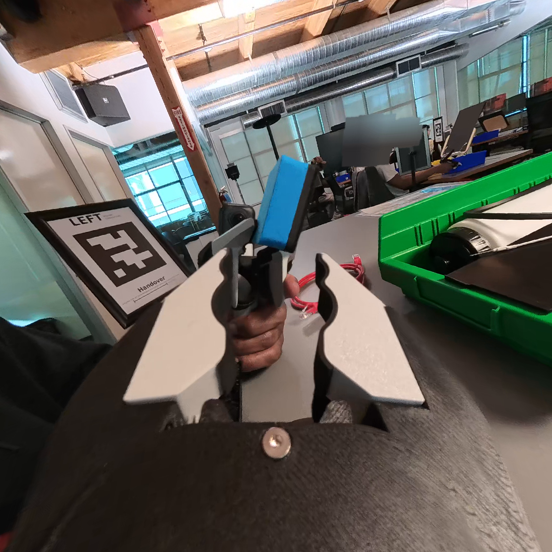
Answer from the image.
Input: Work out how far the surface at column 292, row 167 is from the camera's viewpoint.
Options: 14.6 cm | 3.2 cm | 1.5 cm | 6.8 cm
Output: 14.6 cm
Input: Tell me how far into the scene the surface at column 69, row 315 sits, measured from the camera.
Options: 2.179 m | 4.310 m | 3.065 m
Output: 2.179 m
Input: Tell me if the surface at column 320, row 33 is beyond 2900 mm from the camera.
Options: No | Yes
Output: Yes
